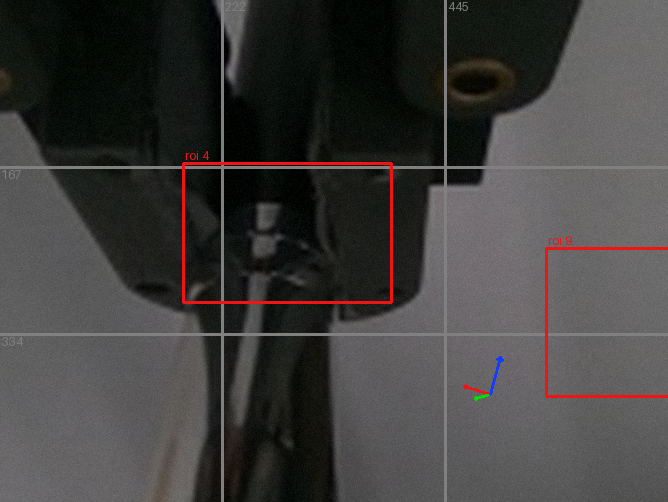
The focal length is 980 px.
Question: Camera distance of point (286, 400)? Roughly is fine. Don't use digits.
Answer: Eight centimetres.

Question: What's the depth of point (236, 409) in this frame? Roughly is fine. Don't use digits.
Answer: Eight centimetres.

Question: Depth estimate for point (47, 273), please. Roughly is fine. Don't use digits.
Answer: Twenty-three centimetres.

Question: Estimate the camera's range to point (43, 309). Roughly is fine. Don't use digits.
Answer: Twenty-three centimetres.

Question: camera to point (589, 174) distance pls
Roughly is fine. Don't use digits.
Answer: Twenty-three centimetres.

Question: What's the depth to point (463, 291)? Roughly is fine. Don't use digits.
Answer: Twenty-five centimetres.

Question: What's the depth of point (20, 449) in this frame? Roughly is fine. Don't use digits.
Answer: Twenty-six centimetres.

